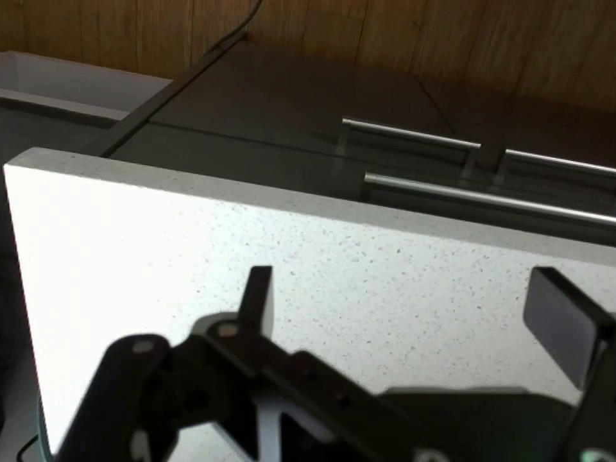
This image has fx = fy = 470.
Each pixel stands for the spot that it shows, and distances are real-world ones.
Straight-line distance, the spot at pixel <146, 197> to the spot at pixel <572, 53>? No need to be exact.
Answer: 117 centimeters
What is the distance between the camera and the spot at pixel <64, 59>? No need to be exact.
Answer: The spot at pixel <64, 59> sits about 122 centimeters away.
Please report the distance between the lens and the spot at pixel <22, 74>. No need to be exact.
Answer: It's about 108 centimeters away.
